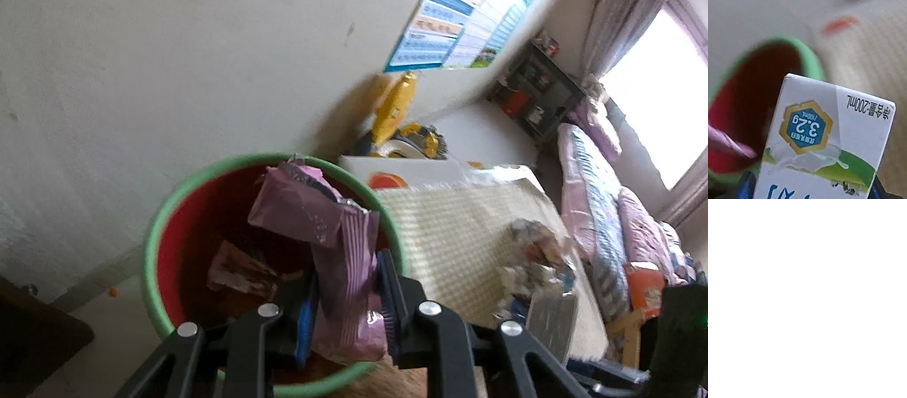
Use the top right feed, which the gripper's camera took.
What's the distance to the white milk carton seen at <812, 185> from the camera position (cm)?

9.4 cm.

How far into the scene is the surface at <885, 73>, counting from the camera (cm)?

26.5 cm.

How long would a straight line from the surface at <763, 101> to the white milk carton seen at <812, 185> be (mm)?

384 mm.

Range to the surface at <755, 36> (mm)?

581 mm.

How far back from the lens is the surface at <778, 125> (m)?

0.099 m.

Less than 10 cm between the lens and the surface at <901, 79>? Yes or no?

No.

